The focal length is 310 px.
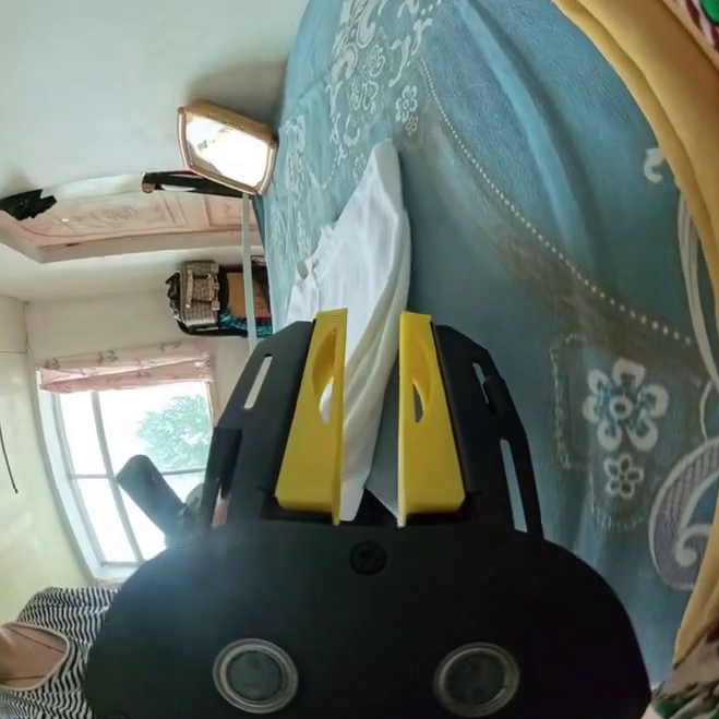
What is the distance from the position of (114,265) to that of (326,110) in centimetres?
342.2

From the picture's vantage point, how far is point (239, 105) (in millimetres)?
989

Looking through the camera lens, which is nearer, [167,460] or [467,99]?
[467,99]

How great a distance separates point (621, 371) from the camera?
5.16 inches

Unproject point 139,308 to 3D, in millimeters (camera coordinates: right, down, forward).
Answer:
(-3081, -633, 3596)

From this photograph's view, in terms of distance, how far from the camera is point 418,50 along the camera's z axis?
229 mm

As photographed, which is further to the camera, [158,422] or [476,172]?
[158,422]

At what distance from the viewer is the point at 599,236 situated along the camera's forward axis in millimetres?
130

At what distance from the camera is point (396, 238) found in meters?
0.304

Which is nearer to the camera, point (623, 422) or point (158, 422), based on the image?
point (623, 422)

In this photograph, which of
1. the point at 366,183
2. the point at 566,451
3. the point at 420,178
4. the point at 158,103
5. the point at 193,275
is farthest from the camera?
the point at 193,275

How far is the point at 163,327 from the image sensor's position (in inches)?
147.75

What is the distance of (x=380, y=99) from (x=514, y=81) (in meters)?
0.255

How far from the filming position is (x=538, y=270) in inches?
6.94

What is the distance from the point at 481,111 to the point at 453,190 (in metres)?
0.075

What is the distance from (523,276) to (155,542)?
6009 mm

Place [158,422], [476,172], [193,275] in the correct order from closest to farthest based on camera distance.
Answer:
[476,172] → [193,275] → [158,422]

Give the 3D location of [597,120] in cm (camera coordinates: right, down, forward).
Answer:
(13.7, -13.3, 10.6)

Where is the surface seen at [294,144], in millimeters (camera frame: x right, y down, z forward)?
(-218, -680, 815)

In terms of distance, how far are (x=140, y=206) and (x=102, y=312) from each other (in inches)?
98.15

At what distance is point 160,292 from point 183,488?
9.722 feet

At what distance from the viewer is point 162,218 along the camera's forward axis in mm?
2155

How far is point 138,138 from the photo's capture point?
1020 millimetres
